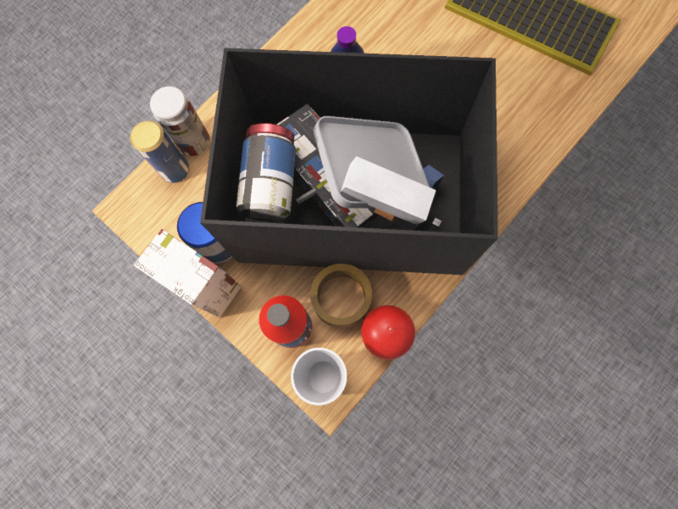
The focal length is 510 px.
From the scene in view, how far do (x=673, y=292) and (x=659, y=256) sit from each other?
0.13 m

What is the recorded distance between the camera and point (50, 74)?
2008 millimetres

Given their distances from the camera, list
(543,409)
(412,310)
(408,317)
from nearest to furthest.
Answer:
(408,317) < (412,310) < (543,409)

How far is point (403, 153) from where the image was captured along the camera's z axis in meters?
0.81

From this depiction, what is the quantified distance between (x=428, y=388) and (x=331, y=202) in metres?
1.10

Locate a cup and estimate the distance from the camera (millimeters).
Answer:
[319,376], 812 millimeters

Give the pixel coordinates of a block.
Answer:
[387,191]

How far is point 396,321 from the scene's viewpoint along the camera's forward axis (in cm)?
75.8

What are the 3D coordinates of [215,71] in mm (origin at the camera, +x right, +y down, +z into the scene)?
(-484, -717, 1989)

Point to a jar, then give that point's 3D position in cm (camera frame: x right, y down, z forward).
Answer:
(266, 173), at (-9.8, -11.0, 68.8)

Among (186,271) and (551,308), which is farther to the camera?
(551,308)

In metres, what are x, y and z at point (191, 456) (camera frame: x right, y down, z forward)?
(-0.479, 0.654, 1.640)

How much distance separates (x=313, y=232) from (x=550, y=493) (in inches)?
54.63

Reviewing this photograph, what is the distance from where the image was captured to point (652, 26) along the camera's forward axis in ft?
3.14

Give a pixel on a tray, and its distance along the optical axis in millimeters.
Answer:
(368, 146), 784 millimeters

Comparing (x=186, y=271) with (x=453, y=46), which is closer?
(x=186, y=271)

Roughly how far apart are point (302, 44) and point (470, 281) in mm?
1066

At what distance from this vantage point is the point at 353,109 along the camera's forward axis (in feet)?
2.77

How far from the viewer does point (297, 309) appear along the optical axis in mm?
723

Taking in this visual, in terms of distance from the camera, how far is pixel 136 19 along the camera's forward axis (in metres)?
2.06

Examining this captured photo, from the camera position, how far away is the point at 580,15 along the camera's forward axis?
947mm
